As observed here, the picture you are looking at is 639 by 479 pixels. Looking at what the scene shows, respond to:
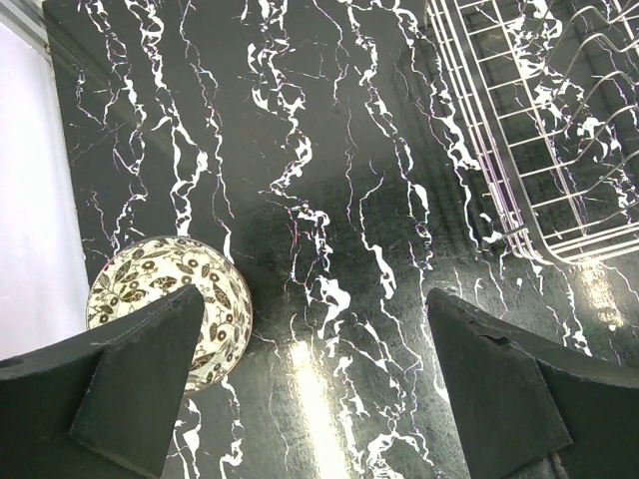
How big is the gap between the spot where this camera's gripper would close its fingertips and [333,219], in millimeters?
239

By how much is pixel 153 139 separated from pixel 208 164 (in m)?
0.068

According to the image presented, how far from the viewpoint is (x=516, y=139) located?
15.12 inches

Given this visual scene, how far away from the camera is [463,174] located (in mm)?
382

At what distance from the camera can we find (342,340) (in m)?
0.366

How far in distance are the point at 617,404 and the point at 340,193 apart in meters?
0.342

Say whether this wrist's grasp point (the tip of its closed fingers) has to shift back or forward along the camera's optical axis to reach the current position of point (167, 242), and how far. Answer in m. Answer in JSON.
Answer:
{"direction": "forward", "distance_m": 0.133}

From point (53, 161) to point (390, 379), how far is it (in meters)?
0.414

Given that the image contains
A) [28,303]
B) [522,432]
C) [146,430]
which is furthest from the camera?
[28,303]

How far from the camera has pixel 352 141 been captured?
1.295 feet

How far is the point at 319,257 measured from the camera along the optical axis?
37.9 centimetres

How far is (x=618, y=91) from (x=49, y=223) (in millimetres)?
591

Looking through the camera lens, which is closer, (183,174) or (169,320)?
(169,320)

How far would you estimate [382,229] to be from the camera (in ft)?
1.244

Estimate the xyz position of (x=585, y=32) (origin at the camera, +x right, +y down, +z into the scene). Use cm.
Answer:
(27.2, -21.7, 39.6)

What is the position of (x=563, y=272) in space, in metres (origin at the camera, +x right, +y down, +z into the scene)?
(0.228, 0.028, 0.362)

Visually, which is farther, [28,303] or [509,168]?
[28,303]

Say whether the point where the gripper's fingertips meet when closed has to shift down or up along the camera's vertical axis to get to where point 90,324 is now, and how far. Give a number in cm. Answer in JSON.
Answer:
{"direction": "down", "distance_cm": 3.8}

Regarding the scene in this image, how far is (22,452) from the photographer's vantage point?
63mm

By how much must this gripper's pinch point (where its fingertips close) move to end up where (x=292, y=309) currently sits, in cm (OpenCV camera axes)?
(-2.6, 4.5, 22.4)

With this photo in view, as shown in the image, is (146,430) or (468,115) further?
(468,115)

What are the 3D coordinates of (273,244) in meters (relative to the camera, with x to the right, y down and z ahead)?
(-0.047, 0.002, 0.384)

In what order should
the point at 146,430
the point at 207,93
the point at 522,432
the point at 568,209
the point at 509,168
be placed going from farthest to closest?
the point at 207,93 → the point at 568,209 → the point at 509,168 → the point at 146,430 → the point at 522,432

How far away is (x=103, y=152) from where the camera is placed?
1.347 feet

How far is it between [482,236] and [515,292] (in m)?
0.061

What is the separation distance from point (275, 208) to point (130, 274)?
5.84 inches

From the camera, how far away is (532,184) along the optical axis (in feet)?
1.235
